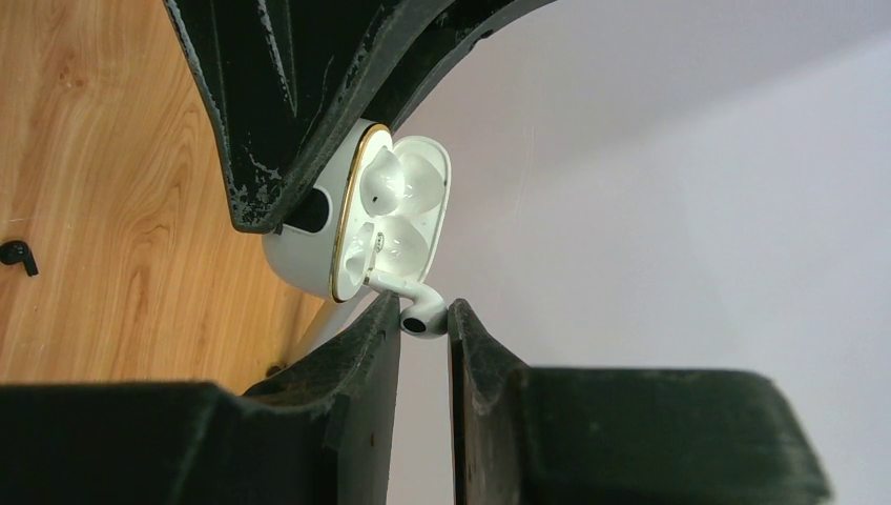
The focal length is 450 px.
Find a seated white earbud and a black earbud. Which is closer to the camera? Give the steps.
Seated white earbud: at (421, 318), depth ~ 13.5 cm
Black earbud: at (23, 253), depth ~ 31.9 cm
Comparison: 13.5 < 31.9
Closer to the camera: seated white earbud
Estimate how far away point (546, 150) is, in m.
0.634
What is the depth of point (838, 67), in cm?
52.2
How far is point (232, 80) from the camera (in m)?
0.111
